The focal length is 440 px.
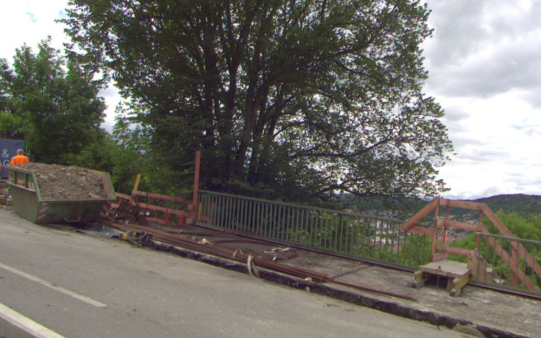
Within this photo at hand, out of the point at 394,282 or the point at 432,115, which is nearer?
the point at 394,282

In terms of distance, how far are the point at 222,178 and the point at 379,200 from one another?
24.7 feet

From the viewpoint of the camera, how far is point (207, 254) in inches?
368

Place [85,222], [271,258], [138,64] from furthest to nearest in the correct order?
[138,64] → [85,222] → [271,258]

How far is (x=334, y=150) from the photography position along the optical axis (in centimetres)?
1795

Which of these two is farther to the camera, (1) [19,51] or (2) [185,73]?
(1) [19,51]

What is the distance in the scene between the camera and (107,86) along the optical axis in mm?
20048

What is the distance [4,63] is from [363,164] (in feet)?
69.3

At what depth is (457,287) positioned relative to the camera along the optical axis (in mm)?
7664

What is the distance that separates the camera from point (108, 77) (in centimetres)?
2034

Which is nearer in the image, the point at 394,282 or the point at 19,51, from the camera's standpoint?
the point at 394,282

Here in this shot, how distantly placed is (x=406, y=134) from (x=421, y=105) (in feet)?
6.13

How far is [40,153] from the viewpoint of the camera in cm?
2844

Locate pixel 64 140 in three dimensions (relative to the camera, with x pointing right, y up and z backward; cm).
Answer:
(-1279, 170, -2863)

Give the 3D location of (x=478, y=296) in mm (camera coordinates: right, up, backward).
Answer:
(3825, -2255, -7844)

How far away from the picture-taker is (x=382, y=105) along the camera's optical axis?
18.9 meters

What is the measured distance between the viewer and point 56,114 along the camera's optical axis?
29556 millimetres

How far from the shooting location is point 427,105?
15801 millimetres

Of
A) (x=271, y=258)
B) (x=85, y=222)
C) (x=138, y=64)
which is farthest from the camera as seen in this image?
(x=138, y=64)

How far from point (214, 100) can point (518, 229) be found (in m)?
21.6

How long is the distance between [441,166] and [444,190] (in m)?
1.49

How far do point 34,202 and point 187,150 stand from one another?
488cm

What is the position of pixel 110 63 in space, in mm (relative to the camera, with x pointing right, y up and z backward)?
(-6726, 4267, -19406)
